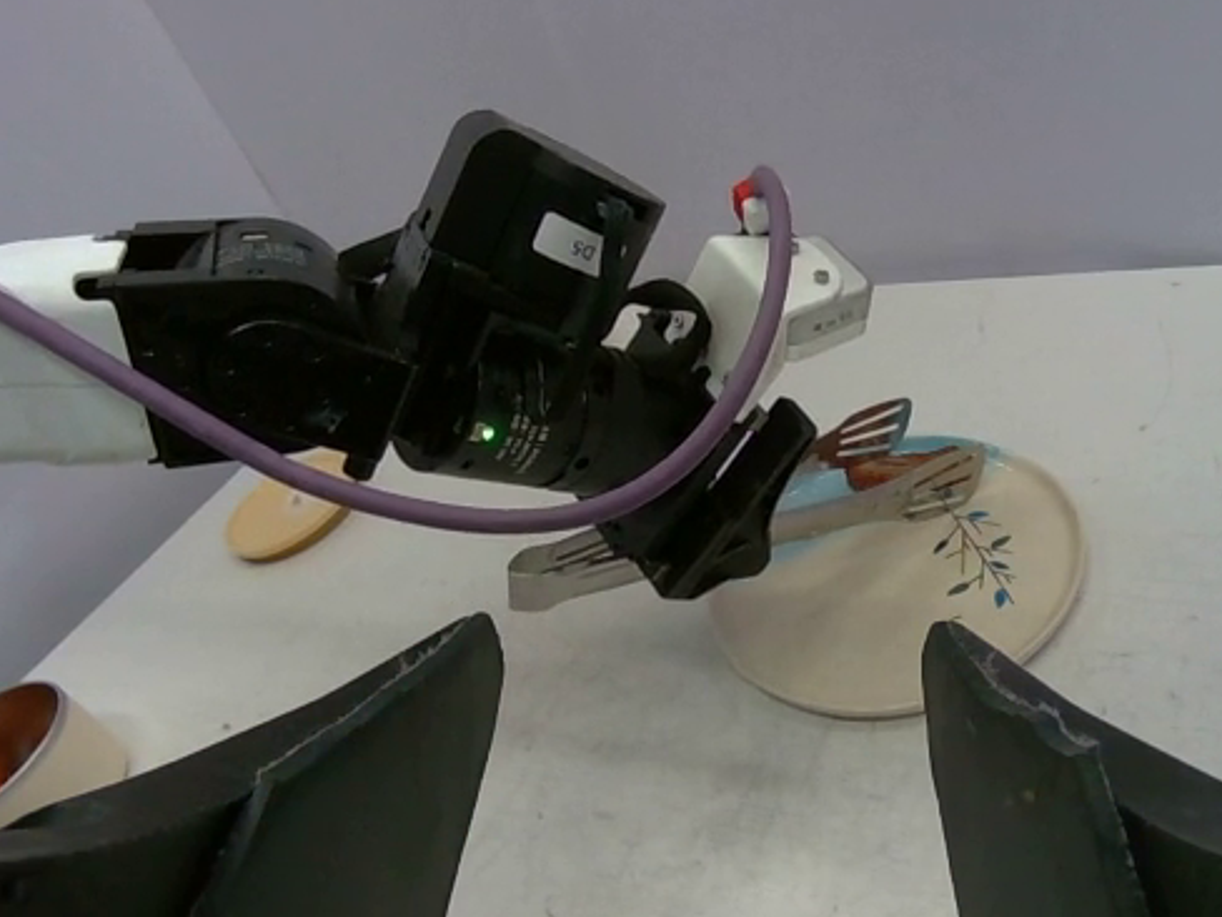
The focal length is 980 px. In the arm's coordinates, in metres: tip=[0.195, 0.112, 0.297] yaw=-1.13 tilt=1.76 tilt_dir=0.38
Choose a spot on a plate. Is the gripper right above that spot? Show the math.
Plate: at (825, 632)
Spot straight below the gripper: below the image
Offset right in the image ≈ -0.041 m
Offset up in the image ≈ 0.268 m
Image right, in the arm's axes = (cos(yaw), sin(yaw)) = (cos(-1.13), sin(-1.13)) = (0.427, -0.904)
Image up, in the arm's axes = (-sin(yaw), cos(yaw)) = (0.904, 0.427)
Move = offset right × image right + offset up × image up = -0.041 × (0.427, -0.904) + 0.268 × (0.904, 0.427) = (0.225, 0.152) m
Goal = tip + move = (0.195, 0.112) + (0.225, 0.152) = (0.420, 0.264) m
Distance to move = √(0.225² + 0.152²) = 0.272 m
Lined up (within 0.02 m)? 0.272 ≥ 0.02, so no
